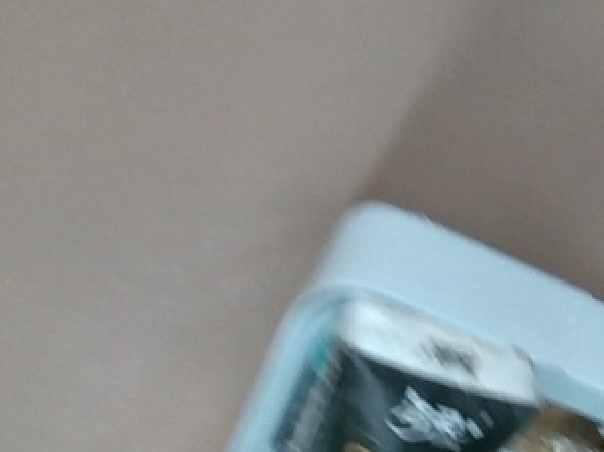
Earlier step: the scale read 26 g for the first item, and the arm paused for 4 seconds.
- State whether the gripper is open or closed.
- The gripper can't be seen in this photo, so there's no telling whether it is open or closed.
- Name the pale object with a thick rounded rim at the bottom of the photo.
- A plastic container or bin
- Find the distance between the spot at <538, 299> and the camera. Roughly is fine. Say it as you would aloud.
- Twenty-eight centimetres
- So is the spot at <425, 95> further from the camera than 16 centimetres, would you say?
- Yes
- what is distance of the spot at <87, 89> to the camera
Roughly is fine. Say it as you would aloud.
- Thirty-three centimetres
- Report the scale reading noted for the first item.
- The scale read 26 g for the first item.
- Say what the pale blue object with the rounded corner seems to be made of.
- Smooth plastic
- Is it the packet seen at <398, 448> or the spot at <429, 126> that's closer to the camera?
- The packet seen at <398, 448>
